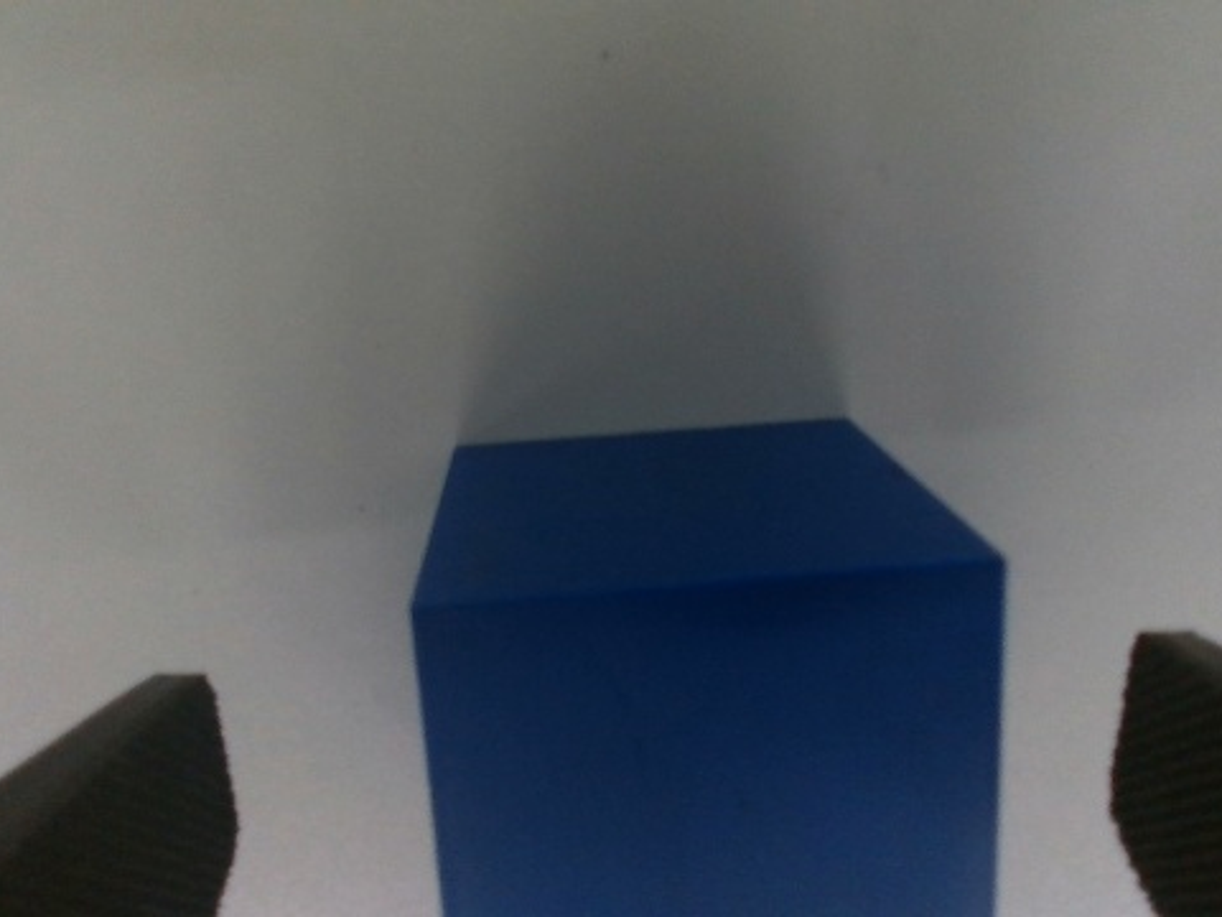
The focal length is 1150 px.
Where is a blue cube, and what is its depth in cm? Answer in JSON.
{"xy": [703, 668], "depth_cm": 11.0}
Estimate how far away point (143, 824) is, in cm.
9.5
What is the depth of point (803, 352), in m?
0.151
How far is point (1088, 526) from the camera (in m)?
0.160
